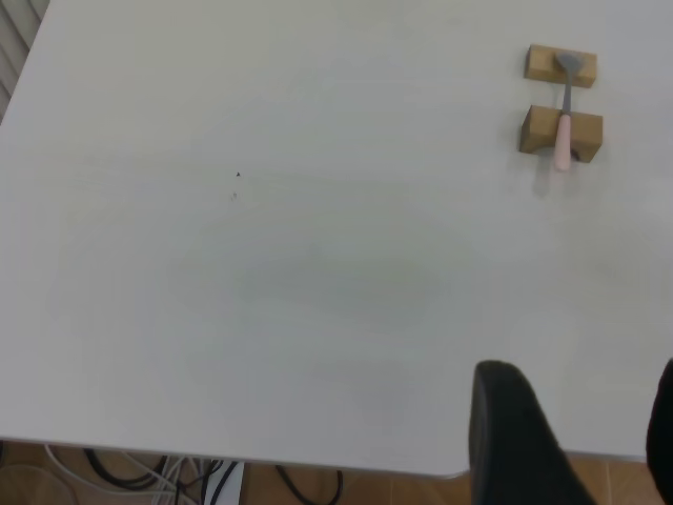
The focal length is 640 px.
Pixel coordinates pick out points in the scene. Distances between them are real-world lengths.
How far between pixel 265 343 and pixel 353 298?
75 millimetres

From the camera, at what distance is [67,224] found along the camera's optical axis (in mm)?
515

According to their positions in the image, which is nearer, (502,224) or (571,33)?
(502,224)

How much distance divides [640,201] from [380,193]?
0.702 feet

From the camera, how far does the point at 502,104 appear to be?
574 millimetres

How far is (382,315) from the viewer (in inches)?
19.18

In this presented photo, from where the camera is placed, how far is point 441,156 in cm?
55.0

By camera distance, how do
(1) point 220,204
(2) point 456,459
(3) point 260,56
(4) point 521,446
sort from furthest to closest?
(3) point 260,56 → (1) point 220,204 → (2) point 456,459 → (4) point 521,446

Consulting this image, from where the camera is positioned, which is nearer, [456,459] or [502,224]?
[456,459]

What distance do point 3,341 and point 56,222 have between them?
0.329ft

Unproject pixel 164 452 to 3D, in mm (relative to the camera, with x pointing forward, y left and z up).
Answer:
(448, 123, -133)

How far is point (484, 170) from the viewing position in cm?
54.4

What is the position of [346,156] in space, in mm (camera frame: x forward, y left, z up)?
(548, -2, 89)

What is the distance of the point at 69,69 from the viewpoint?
58.1 centimetres

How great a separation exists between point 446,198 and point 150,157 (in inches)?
9.82

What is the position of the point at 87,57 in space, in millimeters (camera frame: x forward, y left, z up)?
(588, 231, 184)

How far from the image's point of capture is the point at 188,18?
0.61 m

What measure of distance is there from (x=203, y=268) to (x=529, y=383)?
25.9 centimetres

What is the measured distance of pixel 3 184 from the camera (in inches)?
20.86

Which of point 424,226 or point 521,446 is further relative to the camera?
point 424,226

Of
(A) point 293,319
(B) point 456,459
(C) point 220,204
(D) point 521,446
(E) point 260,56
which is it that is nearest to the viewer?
(D) point 521,446

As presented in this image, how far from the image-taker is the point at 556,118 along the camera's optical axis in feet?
1.75

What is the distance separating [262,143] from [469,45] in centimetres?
21.7
